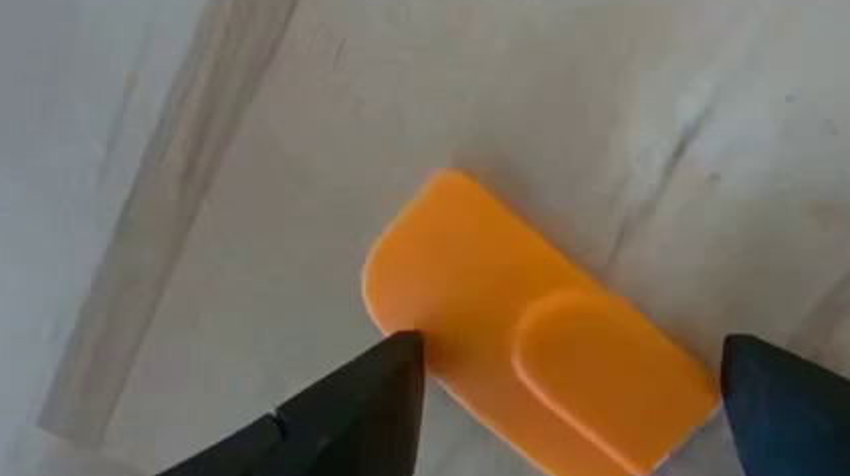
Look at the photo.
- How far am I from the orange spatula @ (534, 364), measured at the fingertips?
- My estimate: 0.8 centimetres.
